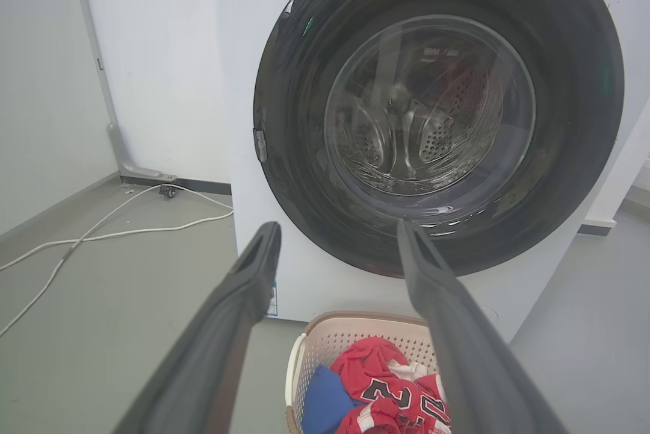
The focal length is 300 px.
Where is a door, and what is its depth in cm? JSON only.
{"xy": [307, 199], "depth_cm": 47.8}
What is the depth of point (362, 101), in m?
0.46
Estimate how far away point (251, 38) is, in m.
0.39
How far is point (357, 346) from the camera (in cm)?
57.9
